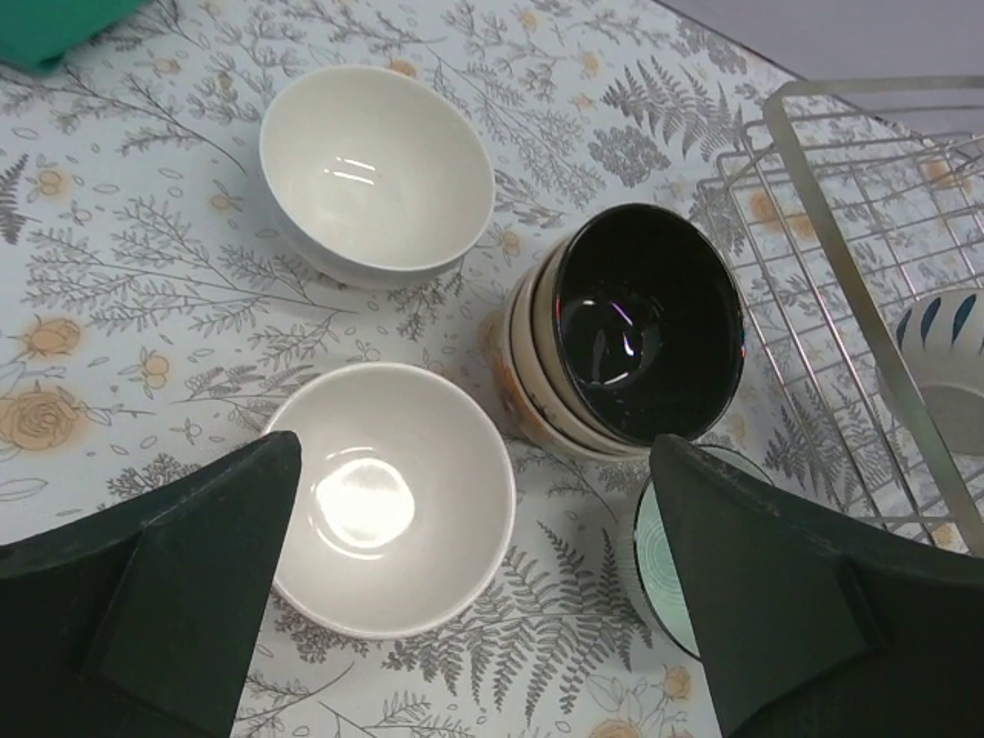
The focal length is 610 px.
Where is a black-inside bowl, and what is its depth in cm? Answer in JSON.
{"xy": [648, 303], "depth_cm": 31.6}
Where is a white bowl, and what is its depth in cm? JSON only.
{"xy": [405, 508], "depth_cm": 30.1}
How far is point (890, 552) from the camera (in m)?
0.076
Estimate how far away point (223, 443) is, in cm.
28.9
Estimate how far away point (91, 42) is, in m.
0.324
